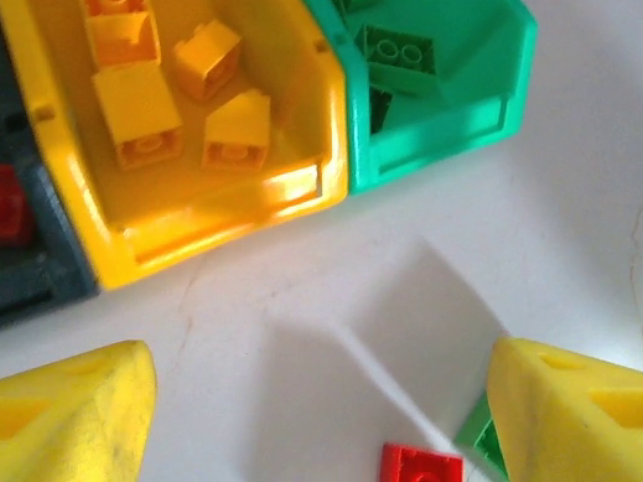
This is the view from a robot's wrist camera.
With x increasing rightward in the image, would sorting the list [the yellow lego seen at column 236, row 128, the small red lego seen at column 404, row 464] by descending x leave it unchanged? no
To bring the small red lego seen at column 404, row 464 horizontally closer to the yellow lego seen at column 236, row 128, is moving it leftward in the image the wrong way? no
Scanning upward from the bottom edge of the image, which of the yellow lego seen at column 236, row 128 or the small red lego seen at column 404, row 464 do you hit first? the small red lego
